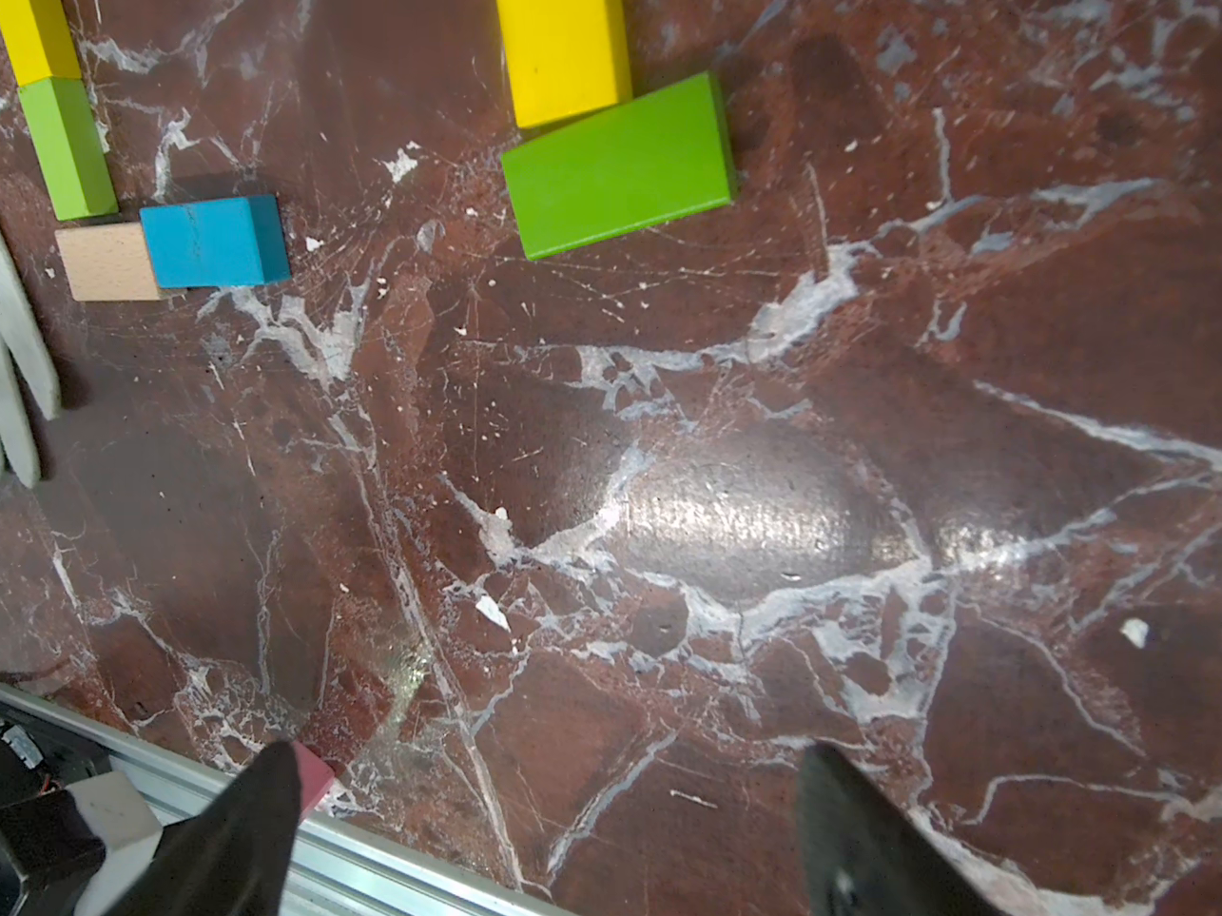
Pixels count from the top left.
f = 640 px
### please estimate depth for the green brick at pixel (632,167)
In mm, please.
168 mm or so.

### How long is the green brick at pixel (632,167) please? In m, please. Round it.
I'd put the green brick at pixel (632,167) at 0.06 m.

